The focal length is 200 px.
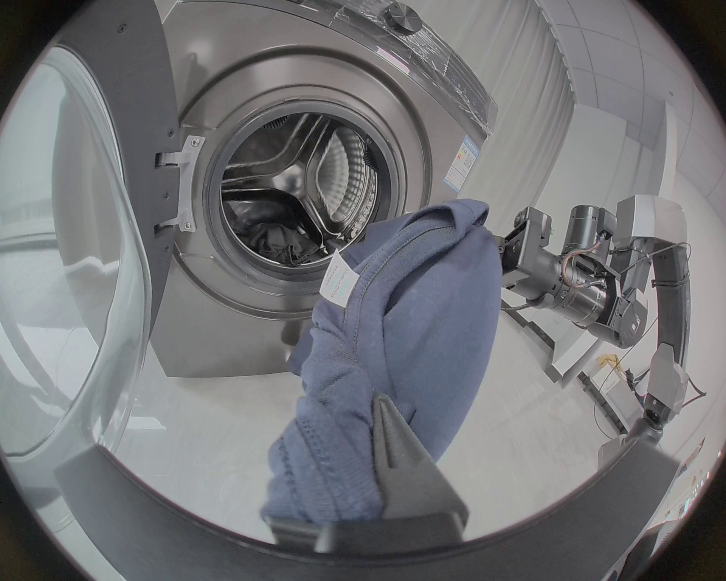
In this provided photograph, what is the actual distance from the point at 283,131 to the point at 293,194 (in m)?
0.175

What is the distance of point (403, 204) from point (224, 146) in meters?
0.309

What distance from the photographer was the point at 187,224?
212mm

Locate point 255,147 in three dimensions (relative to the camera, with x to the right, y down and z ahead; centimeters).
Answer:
(-27.1, -36.0, 39.2)

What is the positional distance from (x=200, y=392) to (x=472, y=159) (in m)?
0.840

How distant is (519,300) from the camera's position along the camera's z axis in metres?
1.849

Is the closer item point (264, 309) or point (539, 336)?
point (264, 309)

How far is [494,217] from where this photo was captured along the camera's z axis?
145.1 centimetres

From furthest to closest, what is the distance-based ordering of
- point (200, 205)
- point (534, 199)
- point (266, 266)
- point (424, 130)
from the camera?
1. point (534, 199)
2. point (266, 266)
3. point (424, 130)
4. point (200, 205)

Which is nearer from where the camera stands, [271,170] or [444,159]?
[444,159]

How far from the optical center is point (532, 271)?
5.31 inches

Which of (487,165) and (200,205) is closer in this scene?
(200,205)

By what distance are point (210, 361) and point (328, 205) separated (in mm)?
544

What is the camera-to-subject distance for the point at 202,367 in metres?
0.368

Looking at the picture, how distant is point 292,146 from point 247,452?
74.1 cm

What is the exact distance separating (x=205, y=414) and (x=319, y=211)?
0.637 metres

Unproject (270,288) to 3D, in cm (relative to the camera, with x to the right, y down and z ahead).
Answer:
(-17.0, -0.2, 34.2)

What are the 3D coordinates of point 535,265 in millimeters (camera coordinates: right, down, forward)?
(157, -22, 141)

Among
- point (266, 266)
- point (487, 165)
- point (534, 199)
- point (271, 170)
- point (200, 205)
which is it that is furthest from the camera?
point (534, 199)

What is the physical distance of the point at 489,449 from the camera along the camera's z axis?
50.6 cm

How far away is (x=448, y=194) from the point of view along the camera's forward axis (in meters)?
0.379

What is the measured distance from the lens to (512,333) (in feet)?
5.050

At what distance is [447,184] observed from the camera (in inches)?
14.19
